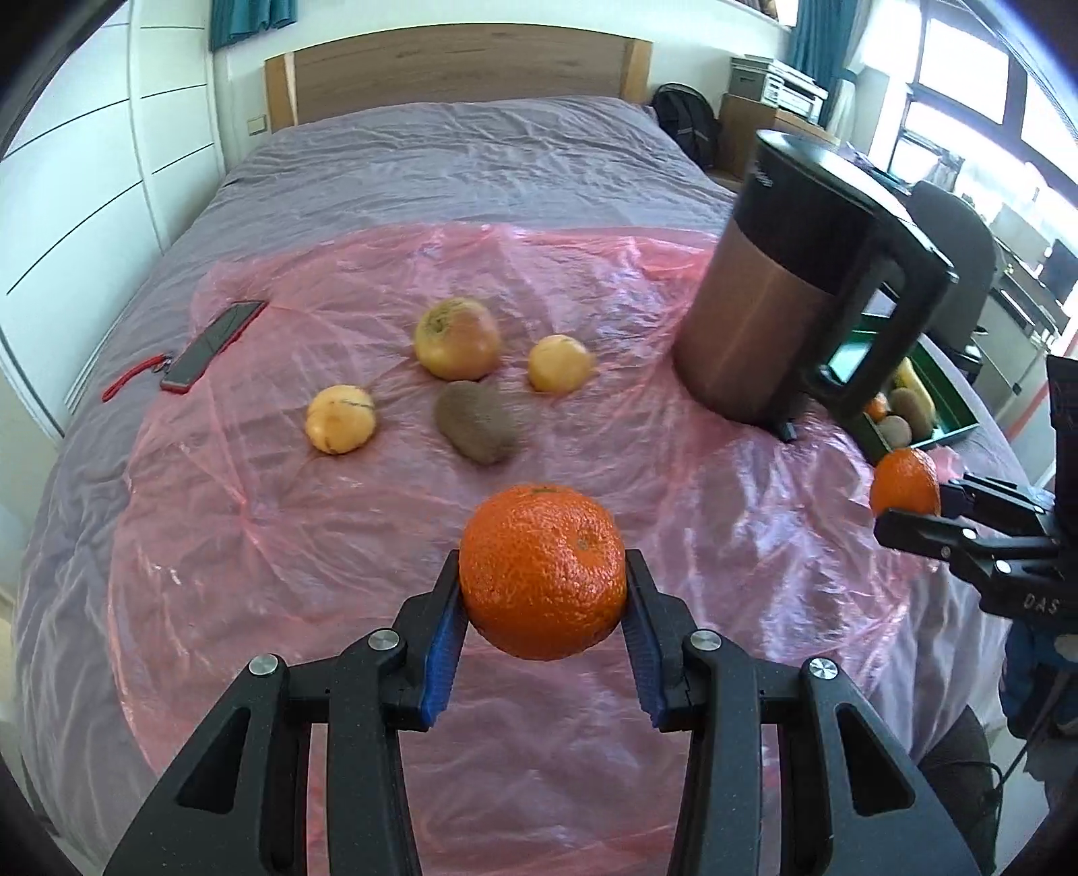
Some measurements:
farther target (the pink plastic sheet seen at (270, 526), the apple): The apple.
grip width for the kiwi: 4.9 cm.
breadth of the orange mandarin: 4.1 cm.
the phone depth estimate: 36.9 cm.
larger camera distance the kiwi or the orange mandarin: The kiwi.
